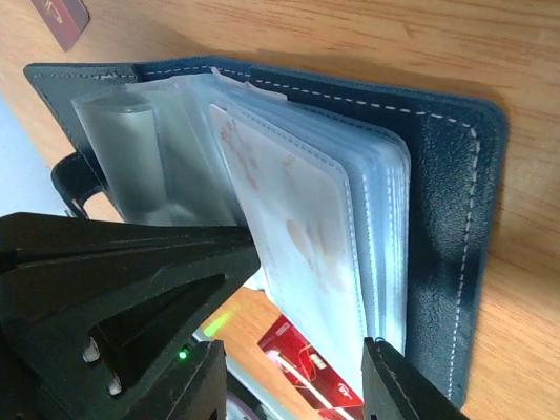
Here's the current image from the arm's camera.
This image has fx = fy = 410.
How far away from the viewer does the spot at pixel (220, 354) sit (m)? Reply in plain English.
0.093 m from the camera.
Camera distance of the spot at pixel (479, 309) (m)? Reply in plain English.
I'd estimate 0.094 m.
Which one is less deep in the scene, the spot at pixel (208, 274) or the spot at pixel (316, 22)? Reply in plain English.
The spot at pixel (316, 22), by the look of it.
